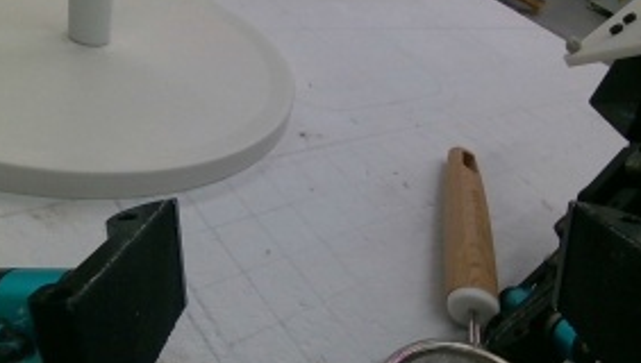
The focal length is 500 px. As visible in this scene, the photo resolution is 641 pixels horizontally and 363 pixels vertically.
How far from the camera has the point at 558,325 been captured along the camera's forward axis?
16.3cm

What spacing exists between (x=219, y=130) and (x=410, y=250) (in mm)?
101

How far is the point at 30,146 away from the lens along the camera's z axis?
0.179 metres

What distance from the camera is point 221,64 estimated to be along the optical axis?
271 mm

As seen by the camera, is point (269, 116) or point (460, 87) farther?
point (460, 87)

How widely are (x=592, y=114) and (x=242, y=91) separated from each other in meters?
0.335

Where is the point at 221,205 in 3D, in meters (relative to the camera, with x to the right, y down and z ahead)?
(-0.040, 0.010, 0.201)

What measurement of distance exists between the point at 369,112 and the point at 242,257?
0.502 feet

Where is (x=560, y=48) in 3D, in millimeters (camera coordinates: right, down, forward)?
(284, -157, 588)

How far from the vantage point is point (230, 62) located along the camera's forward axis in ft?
0.905

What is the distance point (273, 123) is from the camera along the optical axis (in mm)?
242

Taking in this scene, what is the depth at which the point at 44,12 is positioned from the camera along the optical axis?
255 millimetres

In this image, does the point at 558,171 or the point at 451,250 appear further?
the point at 558,171

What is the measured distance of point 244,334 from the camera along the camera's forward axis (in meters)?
0.158

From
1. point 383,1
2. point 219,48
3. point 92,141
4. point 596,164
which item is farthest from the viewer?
point 383,1

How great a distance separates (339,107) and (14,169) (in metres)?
0.178

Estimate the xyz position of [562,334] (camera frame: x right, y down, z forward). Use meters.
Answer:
(0.080, 0.051, 0.160)

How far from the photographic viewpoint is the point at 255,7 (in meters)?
0.379

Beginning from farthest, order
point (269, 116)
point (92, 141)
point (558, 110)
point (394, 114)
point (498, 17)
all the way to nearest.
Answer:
1. point (498, 17)
2. point (558, 110)
3. point (394, 114)
4. point (269, 116)
5. point (92, 141)

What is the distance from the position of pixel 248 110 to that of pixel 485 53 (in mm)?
313

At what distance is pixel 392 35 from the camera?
16.87 inches

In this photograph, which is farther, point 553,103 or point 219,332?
point 553,103

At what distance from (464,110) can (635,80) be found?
17.8cm
